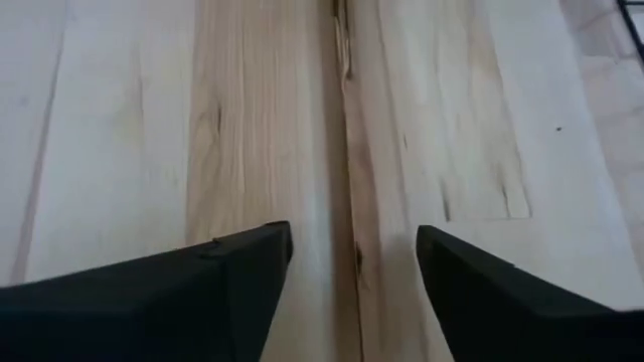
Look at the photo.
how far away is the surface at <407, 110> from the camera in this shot 131 millimeters
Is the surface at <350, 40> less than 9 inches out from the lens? Yes
